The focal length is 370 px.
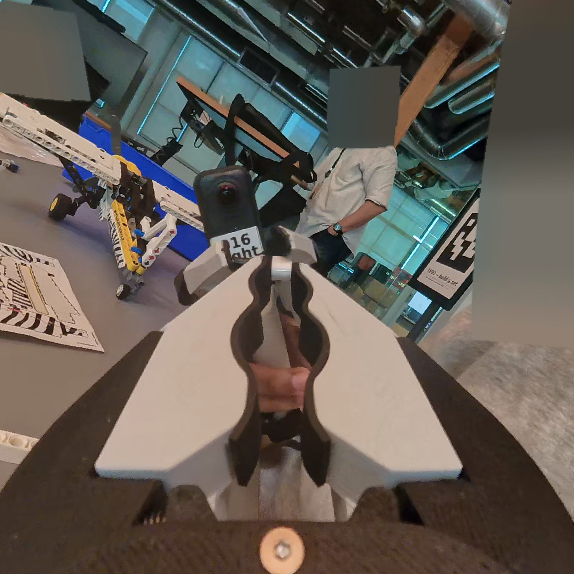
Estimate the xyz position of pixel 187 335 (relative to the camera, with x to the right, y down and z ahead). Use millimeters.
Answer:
(-25, 12, 94)

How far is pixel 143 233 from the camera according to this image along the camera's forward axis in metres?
0.348

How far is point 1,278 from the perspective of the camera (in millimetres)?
257

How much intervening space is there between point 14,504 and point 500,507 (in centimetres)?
7.7

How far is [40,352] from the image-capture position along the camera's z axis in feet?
0.712

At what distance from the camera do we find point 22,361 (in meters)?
0.203

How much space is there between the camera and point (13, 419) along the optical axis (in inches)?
6.57

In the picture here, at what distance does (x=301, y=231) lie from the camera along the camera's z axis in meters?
2.336

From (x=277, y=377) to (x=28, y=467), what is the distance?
0.174m

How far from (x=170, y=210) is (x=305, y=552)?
1.411ft

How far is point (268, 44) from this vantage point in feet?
16.625

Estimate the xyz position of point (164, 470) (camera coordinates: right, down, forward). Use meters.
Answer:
(-0.021, 0.031, 0.063)

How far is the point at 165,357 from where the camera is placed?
8.7 cm

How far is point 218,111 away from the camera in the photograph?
1781 millimetres

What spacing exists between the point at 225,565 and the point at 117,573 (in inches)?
0.54

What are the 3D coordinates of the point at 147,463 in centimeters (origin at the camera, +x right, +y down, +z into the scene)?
(-2.4, 3.1, 6.4)
